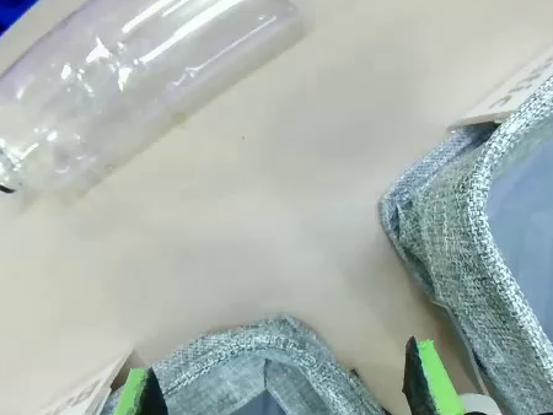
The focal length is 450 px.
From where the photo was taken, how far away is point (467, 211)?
12.9 cm

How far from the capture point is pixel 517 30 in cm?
25.9

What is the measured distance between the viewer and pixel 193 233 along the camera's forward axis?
0.861 ft

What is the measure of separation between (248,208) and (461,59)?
0.166m

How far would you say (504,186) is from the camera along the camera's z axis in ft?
0.776

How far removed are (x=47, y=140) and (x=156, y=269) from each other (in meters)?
0.102

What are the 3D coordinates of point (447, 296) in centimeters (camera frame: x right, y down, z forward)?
(7.1, 3.6, 17.3)

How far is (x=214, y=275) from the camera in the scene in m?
0.256

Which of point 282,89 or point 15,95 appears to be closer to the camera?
point 15,95

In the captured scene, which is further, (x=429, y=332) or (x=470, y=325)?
(x=429, y=332)

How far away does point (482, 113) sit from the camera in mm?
235

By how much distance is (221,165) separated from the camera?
0.268 m

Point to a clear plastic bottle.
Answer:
[139, 63]

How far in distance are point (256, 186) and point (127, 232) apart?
8.6 cm

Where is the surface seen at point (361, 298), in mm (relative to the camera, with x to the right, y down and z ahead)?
(48, 51, 243)

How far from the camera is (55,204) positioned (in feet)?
0.916

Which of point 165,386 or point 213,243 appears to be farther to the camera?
point 213,243

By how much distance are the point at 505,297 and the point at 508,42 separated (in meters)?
0.211
